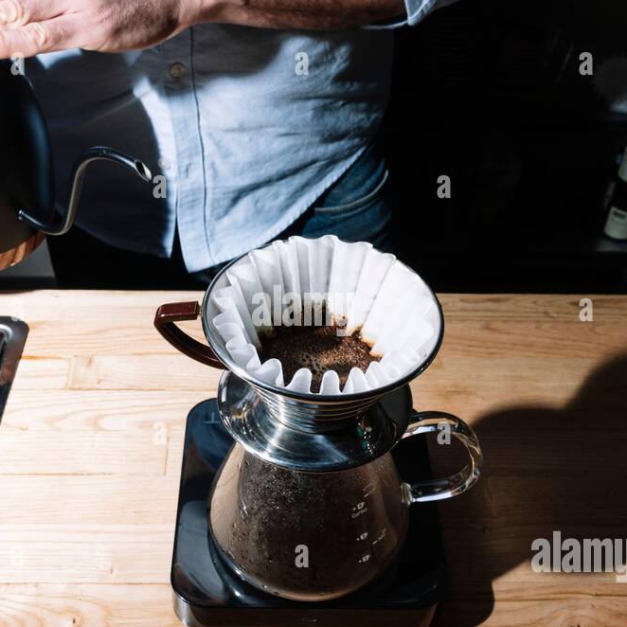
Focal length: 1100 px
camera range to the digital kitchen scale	59.0cm.
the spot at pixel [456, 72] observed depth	137.1cm.
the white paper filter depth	57.1cm.
